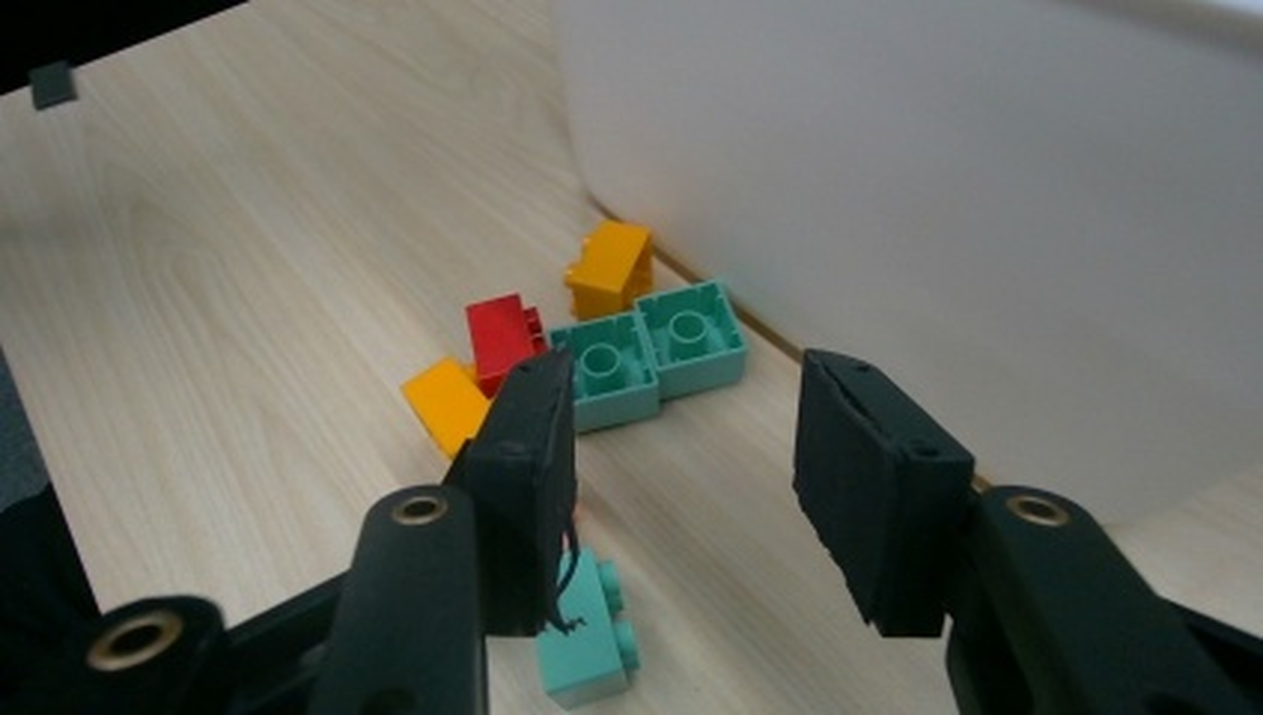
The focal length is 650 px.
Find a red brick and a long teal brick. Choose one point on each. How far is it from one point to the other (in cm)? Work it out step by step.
Red brick: pixel (501, 335), depth ≈ 21.0 cm
Long teal brick: pixel (647, 358), depth ≈ 21.1 cm
Gap in the image plane ≈ 4.8 cm
Depth gap = 21.1 − 21.0 = 0.1 cm
Total distance = √(gap in the image plane² + depth gap²) = √(4.8² + 0.1²) = 4.8 cm
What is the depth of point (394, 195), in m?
0.301
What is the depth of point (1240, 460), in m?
0.133
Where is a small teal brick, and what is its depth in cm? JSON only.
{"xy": [588, 639], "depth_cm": 15.6}
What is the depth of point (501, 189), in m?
0.299
